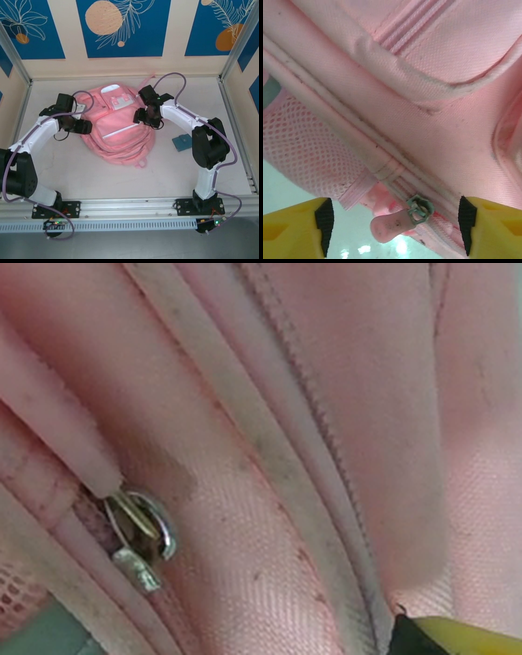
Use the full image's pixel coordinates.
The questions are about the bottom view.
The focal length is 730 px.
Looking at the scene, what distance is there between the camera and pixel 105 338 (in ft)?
0.284

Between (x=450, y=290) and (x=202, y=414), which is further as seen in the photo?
(x=450, y=290)

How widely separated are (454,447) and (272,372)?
5.4 cm

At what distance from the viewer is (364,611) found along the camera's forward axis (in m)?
0.105

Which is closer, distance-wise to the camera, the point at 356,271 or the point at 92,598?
the point at 92,598

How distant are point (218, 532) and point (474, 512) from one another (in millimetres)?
62

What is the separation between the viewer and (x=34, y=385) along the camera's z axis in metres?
0.084

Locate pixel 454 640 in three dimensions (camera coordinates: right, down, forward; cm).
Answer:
(2.1, 2.0, 8.9)

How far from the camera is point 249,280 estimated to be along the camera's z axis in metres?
0.094

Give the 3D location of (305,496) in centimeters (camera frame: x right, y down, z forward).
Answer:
(0.5, 0.5, 9.7)

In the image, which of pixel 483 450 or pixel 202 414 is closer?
pixel 202 414

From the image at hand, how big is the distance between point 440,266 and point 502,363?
24 mm

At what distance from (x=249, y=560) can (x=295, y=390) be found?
0.077ft

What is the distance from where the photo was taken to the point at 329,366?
0.376ft

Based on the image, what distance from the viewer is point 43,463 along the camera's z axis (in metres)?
0.087

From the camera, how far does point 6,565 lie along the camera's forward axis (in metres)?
0.087

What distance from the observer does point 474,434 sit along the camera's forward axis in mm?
139
